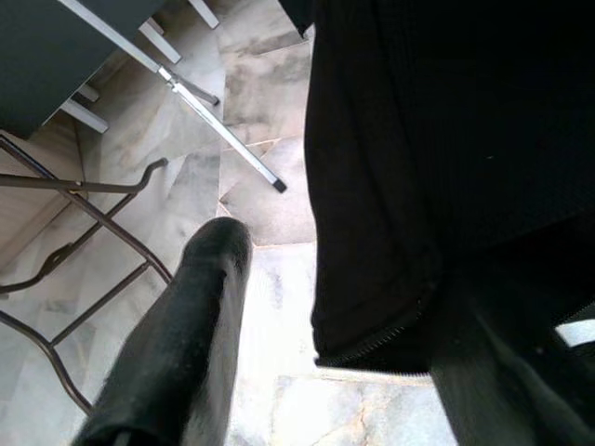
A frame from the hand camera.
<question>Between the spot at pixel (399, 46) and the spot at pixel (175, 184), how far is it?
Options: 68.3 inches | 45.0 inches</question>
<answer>45.0 inches</answer>
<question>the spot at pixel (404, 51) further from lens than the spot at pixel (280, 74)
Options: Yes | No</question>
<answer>No</answer>
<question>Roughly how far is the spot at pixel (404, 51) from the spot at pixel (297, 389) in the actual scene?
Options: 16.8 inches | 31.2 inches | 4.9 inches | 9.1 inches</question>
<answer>31.2 inches</answer>
